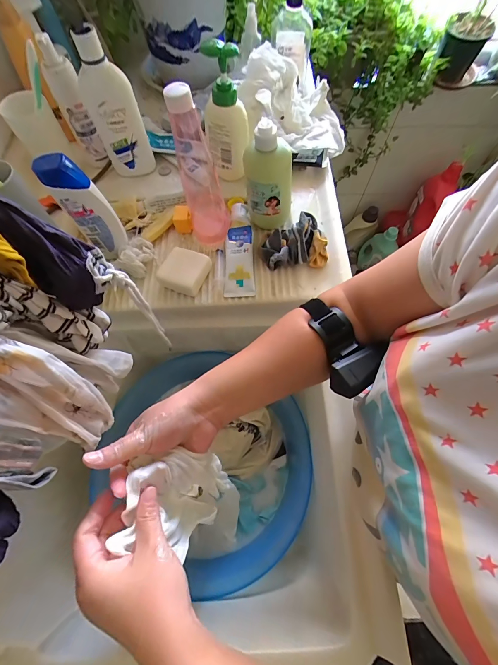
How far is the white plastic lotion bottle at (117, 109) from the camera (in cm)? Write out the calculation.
Edges: (76, 29), (146, 175)
Real size ≈ 25.3 cm
Size in pixels = √((146 - 76)² + (175 - 29)²) = 162 px
Focal length ≈ 290 px
Distance from the camera = focal length × real size / size in pixels = 290 × 25.3 / 162 = 45.3 cm
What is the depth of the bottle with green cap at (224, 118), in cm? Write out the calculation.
Edges: (220, 40), (230, 181)
Real size ≈ 21.9 cm
Size in pixels = √((230 - 220)² + (181 - 40)²) = 141 px
Distance from the camera = focal length × real size / size in pixels = 290 × 21.9 / 141 = 45.0 cm
